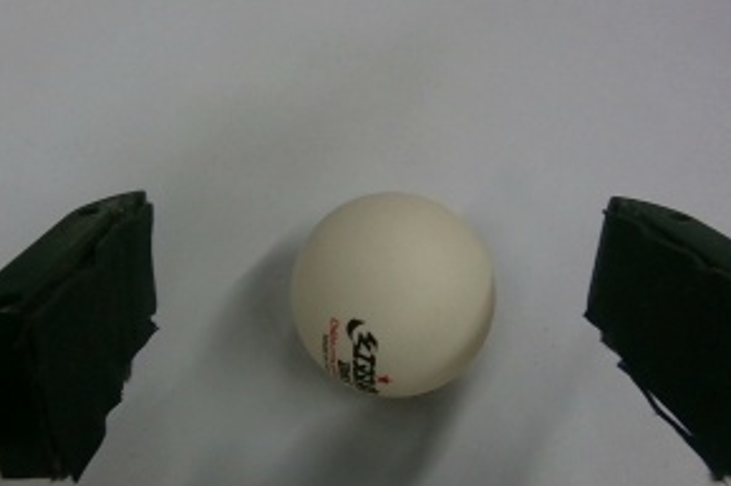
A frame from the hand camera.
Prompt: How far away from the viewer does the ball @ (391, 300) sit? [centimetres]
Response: About 9.2 cm.

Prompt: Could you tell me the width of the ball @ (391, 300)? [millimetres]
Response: Close to 36 mm.

